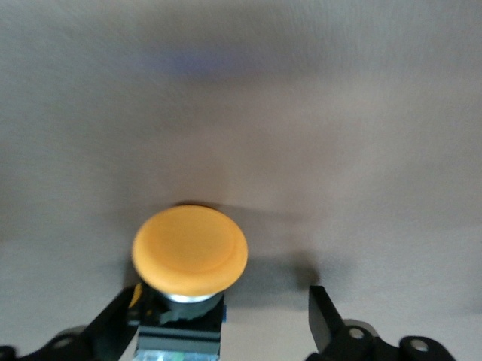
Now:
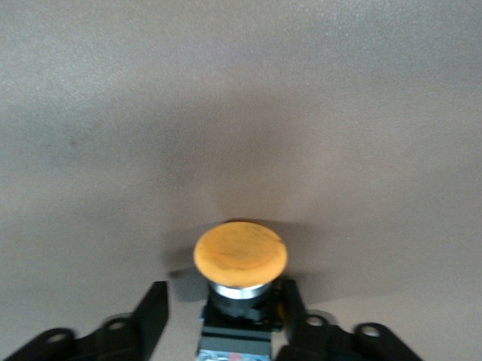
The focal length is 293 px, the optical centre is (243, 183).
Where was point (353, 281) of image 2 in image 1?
[11, 237]
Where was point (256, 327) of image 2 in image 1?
moved
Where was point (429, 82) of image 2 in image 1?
out of view
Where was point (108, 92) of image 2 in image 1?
out of view
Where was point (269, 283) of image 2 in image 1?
moved
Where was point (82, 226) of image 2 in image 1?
out of view
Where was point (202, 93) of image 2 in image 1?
out of view
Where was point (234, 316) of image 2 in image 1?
moved
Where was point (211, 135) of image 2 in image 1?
out of view
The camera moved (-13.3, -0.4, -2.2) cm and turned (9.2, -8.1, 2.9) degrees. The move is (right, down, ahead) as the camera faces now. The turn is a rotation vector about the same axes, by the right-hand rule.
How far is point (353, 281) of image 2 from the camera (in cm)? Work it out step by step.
Same point in image 1: (11, 237)
Lens distortion: small
Without the rotation = (11, 237) rotated by (-9.2, 8.1, -2.9) degrees = (68, 290)
Disparity in x = 68 - 353 = -285 px
Pixels from centre = 68 - 243 = -175 px
Depth = (focal length × move right - pixels from centre × move ahead) / disparity = (293 × (-13.3) - (-175) × (-2.2)) / (-285) = (-3896.9 - 385) / (-285) = -4281.9 / (-285) = 15.0 cm
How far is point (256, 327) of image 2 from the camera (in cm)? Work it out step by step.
Same point in image 1: it moved, so can't triangulate
Estimated depth ≈ 12.5 cm
